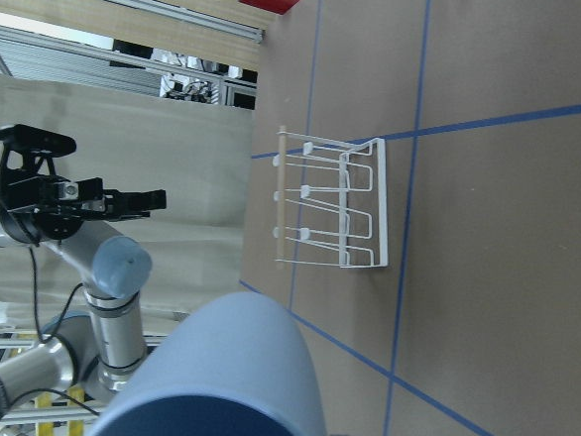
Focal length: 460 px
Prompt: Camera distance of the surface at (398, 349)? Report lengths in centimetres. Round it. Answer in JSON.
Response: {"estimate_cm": 74}

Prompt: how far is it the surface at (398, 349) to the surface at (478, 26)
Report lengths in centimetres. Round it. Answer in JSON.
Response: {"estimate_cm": 50}

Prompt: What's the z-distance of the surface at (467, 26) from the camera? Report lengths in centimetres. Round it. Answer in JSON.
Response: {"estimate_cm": 66}

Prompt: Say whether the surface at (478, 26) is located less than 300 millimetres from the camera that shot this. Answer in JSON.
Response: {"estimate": false}

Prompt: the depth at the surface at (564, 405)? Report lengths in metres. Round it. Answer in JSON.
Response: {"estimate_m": 0.49}

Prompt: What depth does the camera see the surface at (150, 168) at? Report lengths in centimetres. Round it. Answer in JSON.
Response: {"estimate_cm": 184}

